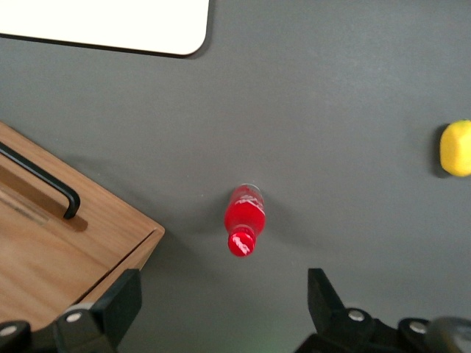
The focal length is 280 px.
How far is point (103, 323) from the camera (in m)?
0.10
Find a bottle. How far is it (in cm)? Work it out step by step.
Position in the image: (244, 218)
Opposite edges: (224, 220), (265, 220)
Size in pixels = 265 - 224 = 41 px
True size ≈ 5.0 cm
Distance from the camera = focal length * true size / size in pixels = 280 * 5.0 / 41 = 34.1 cm
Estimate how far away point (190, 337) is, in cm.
51.6
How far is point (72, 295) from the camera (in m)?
0.25
